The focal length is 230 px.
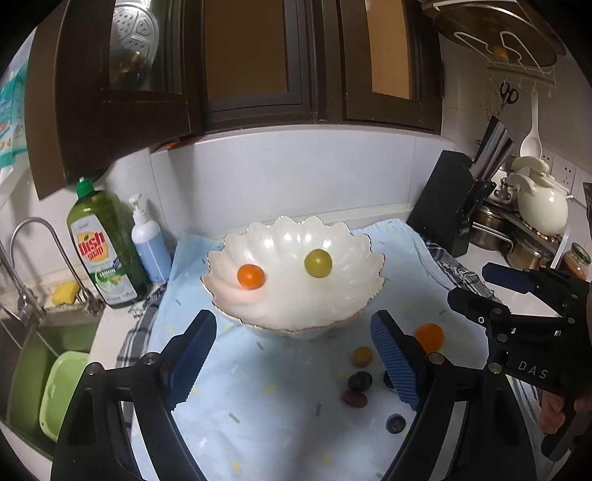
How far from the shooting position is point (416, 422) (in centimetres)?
4.4

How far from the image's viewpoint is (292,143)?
0.397 metres

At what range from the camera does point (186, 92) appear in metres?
0.277

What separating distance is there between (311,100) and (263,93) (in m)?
0.118

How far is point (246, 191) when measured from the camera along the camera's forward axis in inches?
16.74

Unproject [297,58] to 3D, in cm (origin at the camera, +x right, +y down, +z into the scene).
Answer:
(1.1, -47.4, 40.8)

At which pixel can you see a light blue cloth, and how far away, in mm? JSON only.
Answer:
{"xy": [281, 406], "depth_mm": 218}

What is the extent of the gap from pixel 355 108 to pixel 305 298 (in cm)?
43.5

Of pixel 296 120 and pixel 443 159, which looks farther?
pixel 296 120

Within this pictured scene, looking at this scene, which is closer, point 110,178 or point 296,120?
point 110,178

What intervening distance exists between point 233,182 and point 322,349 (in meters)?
0.327

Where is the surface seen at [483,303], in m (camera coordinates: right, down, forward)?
(0.127, 0.035, 0.110)

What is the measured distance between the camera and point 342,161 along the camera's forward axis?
17.46 inches

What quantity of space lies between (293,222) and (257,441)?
1.280 ft

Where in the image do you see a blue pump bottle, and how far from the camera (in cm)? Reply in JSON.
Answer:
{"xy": [149, 244], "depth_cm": 34.5}

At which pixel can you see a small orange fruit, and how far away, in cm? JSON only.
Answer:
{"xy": [250, 275], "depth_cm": 36.2}

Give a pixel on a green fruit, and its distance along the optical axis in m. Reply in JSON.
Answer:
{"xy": [317, 263], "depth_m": 0.377}

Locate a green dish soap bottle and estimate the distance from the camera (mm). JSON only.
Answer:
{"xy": [104, 248], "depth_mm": 280}

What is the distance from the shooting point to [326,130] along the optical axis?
0.397 meters

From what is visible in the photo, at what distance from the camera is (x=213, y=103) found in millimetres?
428

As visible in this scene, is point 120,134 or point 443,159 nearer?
point 120,134

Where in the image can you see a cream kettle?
(540, 207)

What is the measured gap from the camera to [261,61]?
1.318ft
